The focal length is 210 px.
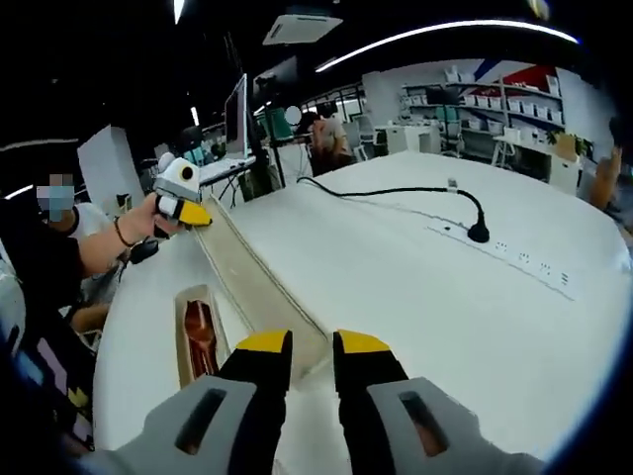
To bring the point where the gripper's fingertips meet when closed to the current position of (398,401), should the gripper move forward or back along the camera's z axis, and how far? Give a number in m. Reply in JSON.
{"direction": "back", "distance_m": 0.082}

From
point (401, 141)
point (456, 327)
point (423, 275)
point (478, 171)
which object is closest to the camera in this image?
point (456, 327)

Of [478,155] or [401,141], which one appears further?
[478,155]

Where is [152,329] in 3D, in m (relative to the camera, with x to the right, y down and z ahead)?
(-0.220, 0.125, 0.201)

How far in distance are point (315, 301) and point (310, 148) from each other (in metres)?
2.066

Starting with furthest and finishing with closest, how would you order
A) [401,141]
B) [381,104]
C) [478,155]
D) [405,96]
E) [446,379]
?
1. [381,104]
2. [405,96]
3. [478,155]
4. [401,141]
5. [446,379]

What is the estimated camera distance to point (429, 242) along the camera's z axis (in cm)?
26.3

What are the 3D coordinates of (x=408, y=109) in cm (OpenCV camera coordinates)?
(239.0, -322.7, 413.5)

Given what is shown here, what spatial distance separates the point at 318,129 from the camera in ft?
6.678

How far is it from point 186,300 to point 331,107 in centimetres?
479.5

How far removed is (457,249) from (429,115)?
17.300 ft

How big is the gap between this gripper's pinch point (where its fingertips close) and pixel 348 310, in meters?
0.077

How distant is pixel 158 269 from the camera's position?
0.339 metres

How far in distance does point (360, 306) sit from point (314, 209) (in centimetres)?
27.5

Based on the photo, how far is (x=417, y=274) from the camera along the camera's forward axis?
21.8 centimetres

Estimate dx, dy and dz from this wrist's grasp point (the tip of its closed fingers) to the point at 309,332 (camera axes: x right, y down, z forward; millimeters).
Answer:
(-16, 25, 36)

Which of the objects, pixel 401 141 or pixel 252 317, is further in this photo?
pixel 401 141

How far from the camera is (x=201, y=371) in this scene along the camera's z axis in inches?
5.75

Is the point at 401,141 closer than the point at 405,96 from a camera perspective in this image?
Yes

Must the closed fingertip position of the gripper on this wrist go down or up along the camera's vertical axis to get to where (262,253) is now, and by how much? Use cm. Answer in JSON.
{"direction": "up", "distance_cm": 2.9}

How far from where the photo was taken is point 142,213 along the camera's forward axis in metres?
0.265

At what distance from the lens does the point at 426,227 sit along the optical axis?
296 millimetres

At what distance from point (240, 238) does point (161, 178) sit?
19.2cm

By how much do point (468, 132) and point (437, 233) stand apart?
15.566 feet

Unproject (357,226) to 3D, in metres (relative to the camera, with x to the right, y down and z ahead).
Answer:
(0.072, -0.019, 0.341)

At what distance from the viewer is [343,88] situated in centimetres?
488.8

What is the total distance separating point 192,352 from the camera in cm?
16.3
